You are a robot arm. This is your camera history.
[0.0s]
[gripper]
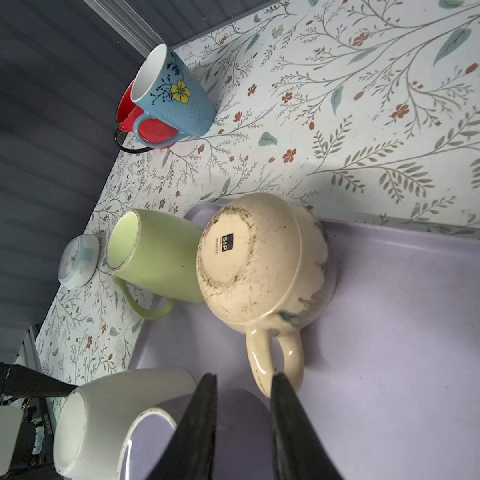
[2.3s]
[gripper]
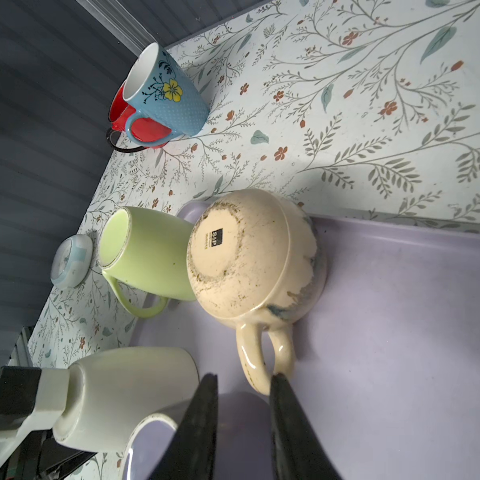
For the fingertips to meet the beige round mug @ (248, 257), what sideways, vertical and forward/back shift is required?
0.004 m to the right, 0.003 m up, 0.078 m forward

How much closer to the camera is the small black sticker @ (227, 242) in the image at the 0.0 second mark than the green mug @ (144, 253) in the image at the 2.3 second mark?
0.061 m

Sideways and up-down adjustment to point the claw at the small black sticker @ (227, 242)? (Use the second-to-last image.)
0.009 m to the left, 0.001 m up

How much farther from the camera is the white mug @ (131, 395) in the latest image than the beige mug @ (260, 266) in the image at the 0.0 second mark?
0.067 m

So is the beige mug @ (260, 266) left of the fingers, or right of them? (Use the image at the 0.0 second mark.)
right

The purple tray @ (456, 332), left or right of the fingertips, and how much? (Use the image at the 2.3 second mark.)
0.127 m to the right

